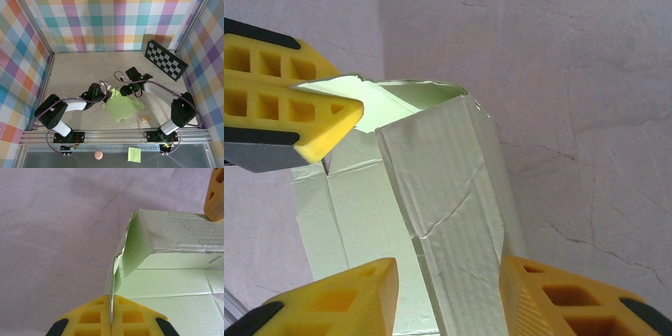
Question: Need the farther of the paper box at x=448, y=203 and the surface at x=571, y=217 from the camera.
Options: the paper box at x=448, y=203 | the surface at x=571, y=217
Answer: the surface at x=571, y=217

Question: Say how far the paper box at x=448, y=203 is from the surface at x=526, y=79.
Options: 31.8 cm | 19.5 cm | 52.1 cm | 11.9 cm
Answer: 11.9 cm

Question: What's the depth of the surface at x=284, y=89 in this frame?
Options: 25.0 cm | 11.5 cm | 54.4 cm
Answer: 11.5 cm

